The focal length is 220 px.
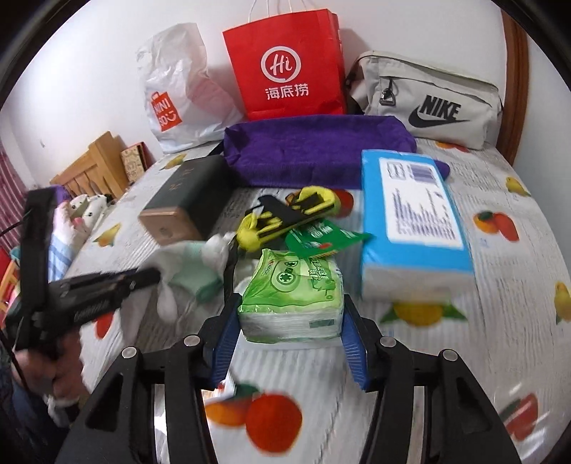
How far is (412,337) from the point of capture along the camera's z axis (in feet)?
0.476

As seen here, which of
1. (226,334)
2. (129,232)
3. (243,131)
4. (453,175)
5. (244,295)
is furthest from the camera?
(243,131)

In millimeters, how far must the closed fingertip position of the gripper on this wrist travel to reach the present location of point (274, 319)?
31

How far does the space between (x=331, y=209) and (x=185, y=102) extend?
0.419 meters

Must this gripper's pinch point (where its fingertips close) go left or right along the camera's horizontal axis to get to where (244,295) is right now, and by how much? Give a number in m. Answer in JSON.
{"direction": "left", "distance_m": 0.024}

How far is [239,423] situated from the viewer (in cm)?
12.3

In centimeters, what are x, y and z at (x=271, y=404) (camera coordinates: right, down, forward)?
(-1.4, 12.1, 13.2)

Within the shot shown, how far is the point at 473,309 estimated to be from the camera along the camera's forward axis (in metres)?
0.143

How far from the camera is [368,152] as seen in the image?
0.222 meters

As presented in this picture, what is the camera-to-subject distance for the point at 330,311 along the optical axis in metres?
0.096

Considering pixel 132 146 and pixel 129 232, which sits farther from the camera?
pixel 132 146

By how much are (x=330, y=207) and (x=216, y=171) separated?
162mm

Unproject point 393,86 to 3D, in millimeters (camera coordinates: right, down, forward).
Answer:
(203, -305, 314)

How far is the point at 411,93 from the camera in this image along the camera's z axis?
30.1cm

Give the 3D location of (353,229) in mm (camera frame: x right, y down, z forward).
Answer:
(69, -14, 231)

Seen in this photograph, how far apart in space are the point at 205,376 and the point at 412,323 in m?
0.160

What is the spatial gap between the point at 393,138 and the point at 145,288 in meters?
0.405

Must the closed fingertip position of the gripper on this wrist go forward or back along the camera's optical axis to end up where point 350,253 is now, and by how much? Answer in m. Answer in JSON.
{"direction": "forward", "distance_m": 0.081}

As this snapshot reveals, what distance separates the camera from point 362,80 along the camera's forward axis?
35.5cm

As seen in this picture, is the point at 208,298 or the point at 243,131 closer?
the point at 208,298

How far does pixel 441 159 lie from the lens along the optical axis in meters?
0.301

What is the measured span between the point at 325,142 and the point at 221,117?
259 mm

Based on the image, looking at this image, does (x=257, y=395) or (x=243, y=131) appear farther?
(x=243, y=131)

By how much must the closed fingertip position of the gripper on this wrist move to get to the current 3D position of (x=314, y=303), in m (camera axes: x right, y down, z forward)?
(0.010, -0.008, -0.030)

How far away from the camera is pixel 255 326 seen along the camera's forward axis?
0.102 m

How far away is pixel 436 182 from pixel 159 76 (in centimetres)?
54.6

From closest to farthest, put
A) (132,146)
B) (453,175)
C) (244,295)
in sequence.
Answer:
(244,295), (453,175), (132,146)
